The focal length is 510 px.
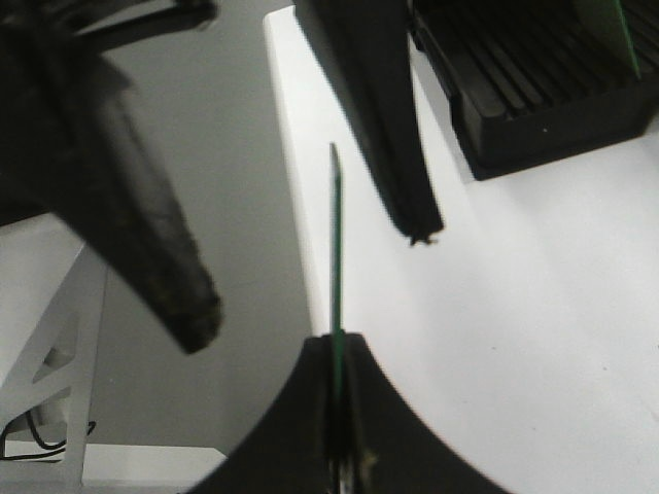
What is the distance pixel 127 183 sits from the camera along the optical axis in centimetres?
9.5

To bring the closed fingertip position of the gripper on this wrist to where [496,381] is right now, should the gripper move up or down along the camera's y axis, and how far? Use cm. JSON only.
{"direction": "down", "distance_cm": 3.3}

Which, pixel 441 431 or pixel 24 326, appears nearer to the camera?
pixel 441 431

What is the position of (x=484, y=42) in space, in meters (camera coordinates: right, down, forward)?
(0.099, -0.120, 0.319)

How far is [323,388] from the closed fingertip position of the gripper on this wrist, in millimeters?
28

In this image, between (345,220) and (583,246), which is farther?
(345,220)

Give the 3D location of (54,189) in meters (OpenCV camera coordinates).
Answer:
(-0.049, -0.008, 0.093)

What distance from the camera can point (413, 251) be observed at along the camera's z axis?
0.276 meters

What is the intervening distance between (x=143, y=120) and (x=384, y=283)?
0.609ft

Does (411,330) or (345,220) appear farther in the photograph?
(345,220)

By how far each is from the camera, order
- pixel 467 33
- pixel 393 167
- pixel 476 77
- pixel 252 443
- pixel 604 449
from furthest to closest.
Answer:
pixel 467 33 > pixel 476 77 > pixel 604 449 > pixel 393 167 > pixel 252 443

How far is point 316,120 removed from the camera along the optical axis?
36.3 cm

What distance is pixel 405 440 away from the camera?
0.239 ft

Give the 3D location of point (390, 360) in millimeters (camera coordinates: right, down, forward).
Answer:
(31, 60, 242)

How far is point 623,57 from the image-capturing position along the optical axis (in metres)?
0.270

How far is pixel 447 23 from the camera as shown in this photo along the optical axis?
0.347 metres

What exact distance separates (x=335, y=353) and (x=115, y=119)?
6.1 cm

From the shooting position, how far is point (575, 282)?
245 mm

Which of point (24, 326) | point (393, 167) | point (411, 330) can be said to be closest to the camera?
point (393, 167)

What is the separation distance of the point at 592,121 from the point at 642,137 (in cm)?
3.3

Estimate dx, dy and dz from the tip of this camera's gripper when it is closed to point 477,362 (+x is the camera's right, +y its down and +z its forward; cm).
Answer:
(6.6, 2.6, 11.6)

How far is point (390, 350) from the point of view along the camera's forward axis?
245mm

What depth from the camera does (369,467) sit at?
6.6 cm

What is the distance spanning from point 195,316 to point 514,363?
170 mm

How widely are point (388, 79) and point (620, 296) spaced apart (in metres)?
0.196

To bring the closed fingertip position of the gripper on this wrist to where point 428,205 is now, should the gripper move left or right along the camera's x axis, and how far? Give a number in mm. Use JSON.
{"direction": "right", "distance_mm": 18}

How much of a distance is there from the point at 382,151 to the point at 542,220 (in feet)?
0.650
